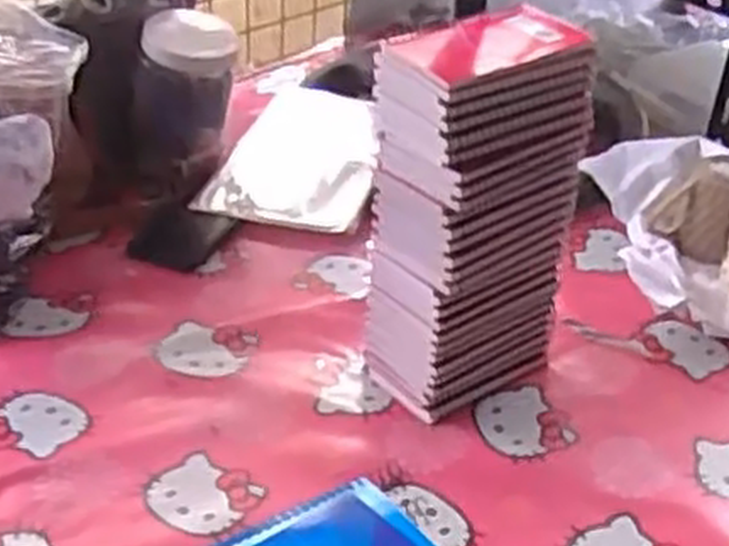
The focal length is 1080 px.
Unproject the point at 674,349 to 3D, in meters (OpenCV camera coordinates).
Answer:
(0.264, 0.065, 0.927)

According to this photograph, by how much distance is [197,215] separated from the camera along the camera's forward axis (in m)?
1.081

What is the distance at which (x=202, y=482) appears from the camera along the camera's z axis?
0.782m

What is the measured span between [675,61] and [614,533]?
2.953ft

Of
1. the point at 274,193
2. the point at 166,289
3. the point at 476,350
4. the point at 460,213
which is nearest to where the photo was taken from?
the point at 460,213

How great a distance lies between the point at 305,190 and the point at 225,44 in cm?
30.7

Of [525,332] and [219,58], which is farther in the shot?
[219,58]

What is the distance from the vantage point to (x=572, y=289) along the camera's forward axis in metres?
1.024

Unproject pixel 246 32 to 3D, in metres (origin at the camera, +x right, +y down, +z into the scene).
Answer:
(-0.149, -0.301, 1.364)

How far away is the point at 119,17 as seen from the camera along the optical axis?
1055 millimetres

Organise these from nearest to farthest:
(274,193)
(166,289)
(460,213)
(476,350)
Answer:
1. (460,213)
2. (476,350)
3. (166,289)
4. (274,193)

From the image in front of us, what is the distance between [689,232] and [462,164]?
0.389 metres

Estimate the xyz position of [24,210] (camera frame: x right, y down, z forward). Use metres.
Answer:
(-0.286, -0.053, 0.902)

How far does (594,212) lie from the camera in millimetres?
1094

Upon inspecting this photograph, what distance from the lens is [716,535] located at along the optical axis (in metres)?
0.763

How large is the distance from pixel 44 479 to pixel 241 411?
159 millimetres

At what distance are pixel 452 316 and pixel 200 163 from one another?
420 millimetres

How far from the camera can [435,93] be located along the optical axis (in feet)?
2.353

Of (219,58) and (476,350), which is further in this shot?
(219,58)

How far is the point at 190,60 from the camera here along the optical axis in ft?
3.411

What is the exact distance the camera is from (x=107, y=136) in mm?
1090

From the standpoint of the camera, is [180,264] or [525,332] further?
[180,264]

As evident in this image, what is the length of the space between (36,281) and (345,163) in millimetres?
454
